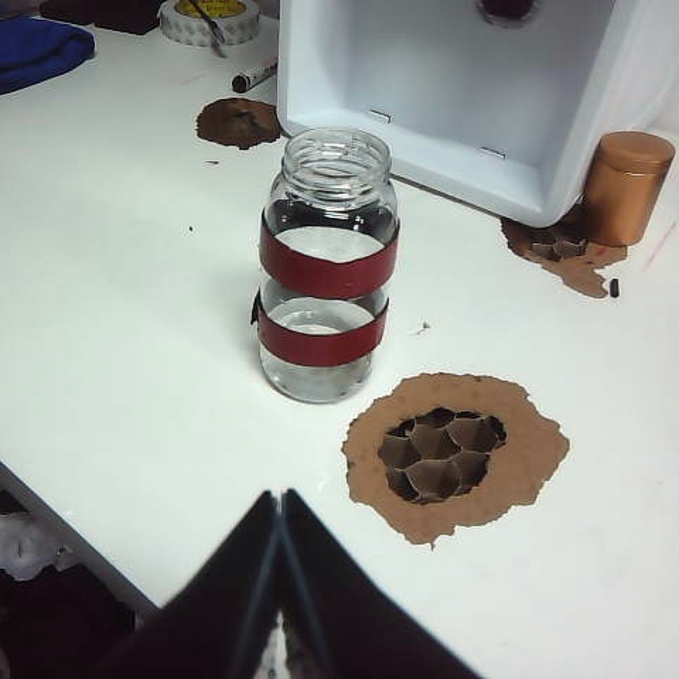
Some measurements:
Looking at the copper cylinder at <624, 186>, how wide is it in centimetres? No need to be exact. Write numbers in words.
Five centimetres

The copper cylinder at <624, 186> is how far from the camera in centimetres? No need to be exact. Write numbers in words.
Forty-three centimetres

